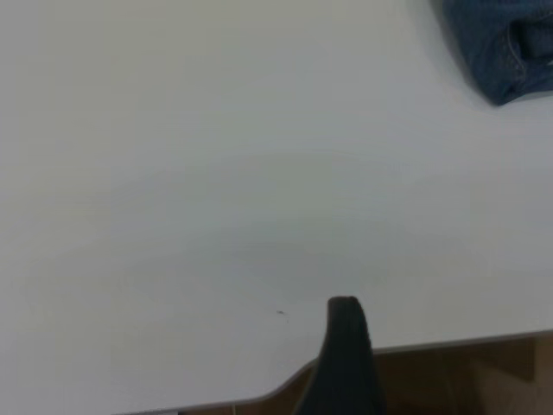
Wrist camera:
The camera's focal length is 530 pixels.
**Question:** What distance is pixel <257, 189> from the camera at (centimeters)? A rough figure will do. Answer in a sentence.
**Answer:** Measured from the camera, pixel <257, 189> is 42 cm away.

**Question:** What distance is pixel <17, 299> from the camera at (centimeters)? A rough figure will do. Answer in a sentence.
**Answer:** Measured from the camera, pixel <17, 299> is 39 cm away.

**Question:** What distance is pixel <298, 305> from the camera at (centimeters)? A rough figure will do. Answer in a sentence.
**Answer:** Measured from the camera, pixel <298, 305> is 38 cm away.

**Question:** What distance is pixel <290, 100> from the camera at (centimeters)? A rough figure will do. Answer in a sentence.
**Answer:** Measured from the camera, pixel <290, 100> is 46 cm away.

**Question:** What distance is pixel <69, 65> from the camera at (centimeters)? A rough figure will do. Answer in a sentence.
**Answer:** Measured from the camera, pixel <69, 65> is 47 cm away.

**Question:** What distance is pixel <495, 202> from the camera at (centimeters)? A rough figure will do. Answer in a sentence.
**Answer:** Measured from the camera, pixel <495, 202> is 41 cm away.

